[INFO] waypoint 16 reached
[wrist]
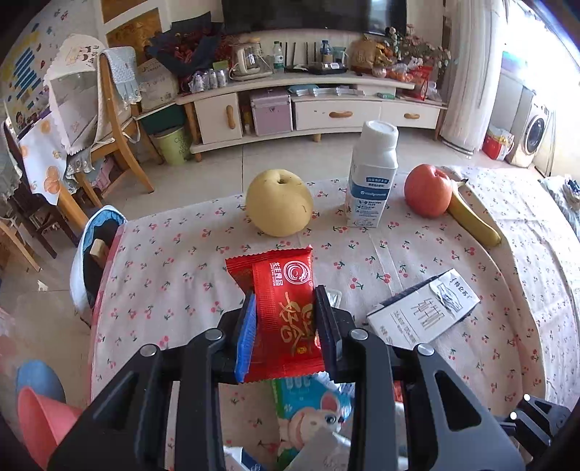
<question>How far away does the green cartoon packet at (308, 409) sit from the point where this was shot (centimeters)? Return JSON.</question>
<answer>{"value_cm": 13.9}</answer>
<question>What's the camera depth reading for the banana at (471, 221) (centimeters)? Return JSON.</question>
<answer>{"value_cm": 24.8}</answer>
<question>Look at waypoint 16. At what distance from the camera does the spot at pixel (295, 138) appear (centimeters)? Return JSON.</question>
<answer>{"value_cm": 138.5}</answer>
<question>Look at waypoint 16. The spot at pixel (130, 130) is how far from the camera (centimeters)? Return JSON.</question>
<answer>{"value_cm": 95.7}</answer>
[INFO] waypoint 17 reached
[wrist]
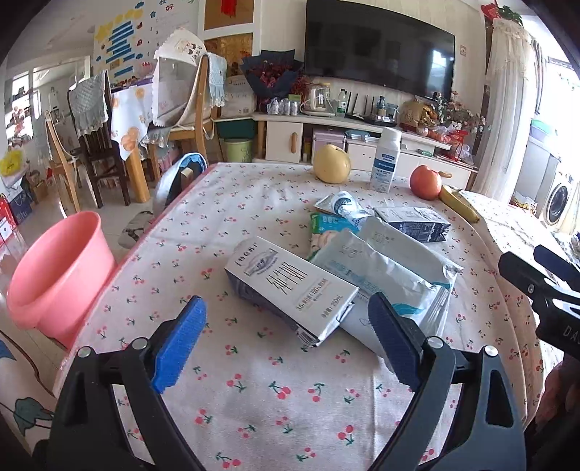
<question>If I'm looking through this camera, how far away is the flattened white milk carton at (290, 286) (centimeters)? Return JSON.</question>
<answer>{"value_cm": 18.6}</answer>
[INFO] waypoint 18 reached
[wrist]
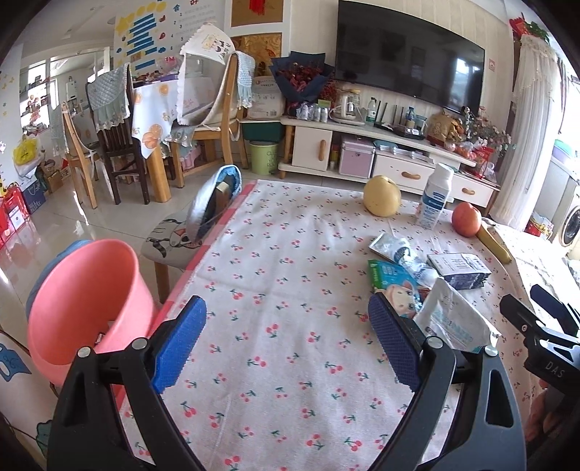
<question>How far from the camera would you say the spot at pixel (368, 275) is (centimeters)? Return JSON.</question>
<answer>{"value_cm": 30.1}</answer>
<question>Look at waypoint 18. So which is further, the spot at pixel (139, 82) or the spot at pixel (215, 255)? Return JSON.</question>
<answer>{"value": "spot at pixel (139, 82)"}</answer>
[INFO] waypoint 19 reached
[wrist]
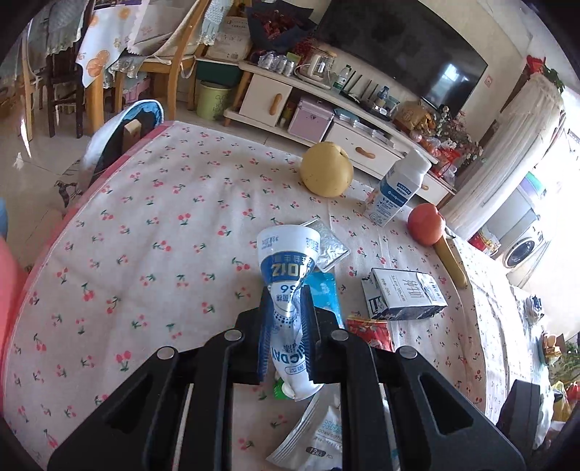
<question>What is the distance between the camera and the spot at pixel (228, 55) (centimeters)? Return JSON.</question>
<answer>{"value_cm": 100.0}</answer>
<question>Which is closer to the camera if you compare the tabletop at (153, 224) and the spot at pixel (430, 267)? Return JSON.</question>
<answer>{"value": "tabletop at (153, 224)"}</answer>
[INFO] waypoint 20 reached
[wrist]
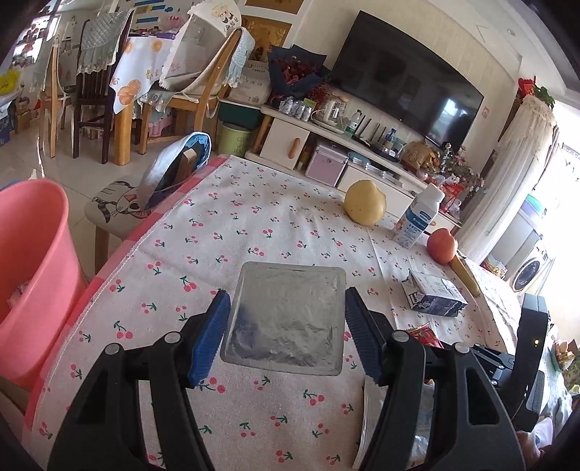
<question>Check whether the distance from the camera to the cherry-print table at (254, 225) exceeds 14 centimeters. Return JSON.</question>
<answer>{"value": true}</answer>
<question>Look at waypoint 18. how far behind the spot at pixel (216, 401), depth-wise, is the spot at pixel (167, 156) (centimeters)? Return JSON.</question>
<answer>{"value_cm": 117.3}</answer>
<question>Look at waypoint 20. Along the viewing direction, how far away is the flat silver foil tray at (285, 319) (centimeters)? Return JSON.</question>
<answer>{"value_cm": 11.2}</answer>
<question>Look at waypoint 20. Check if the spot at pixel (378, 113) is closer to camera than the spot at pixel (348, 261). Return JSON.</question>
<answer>{"value": false}</answer>
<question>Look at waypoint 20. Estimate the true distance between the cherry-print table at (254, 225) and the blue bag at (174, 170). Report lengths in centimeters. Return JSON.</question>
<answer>{"value_cm": 24.5}</answer>
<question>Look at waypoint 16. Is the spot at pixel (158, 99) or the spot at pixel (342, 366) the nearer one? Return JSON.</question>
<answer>{"value": "spot at pixel (342, 366)"}</answer>
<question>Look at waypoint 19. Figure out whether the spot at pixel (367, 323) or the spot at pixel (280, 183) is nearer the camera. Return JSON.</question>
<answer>{"value": "spot at pixel (367, 323)"}</answer>
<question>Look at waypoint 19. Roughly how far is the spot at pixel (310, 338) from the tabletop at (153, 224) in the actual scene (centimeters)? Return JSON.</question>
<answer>{"value_cm": 19.6}</answer>
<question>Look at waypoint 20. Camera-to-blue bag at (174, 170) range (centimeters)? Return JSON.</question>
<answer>{"value_cm": 39.3}</answer>
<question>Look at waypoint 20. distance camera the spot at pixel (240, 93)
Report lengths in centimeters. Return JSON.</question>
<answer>{"value_cm": 126.5}</answer>
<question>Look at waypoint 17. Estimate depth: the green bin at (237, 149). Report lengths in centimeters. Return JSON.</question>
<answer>{"value_cm": 151.9}</answer>
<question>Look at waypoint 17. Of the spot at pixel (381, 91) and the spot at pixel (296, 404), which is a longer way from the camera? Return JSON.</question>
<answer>{"value": "spot at pixel (381, 91)"}</answer>
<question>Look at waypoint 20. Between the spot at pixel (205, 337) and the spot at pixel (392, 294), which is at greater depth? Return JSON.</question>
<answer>{"value": "spot at pixel (392, 294)"}</answer>
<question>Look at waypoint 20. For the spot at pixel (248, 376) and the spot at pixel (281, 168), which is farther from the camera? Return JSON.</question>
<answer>{"value": "spot at pixel (281, 168)"}</answer>
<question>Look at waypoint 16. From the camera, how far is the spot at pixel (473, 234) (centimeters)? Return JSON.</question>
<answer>{"value_cm": 24.8}</answer>
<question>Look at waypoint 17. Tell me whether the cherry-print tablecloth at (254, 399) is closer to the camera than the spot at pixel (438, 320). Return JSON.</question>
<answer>{"value": true}</answer>
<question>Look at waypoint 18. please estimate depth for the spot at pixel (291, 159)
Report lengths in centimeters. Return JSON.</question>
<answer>{"value_cm": 149.6}</answer>
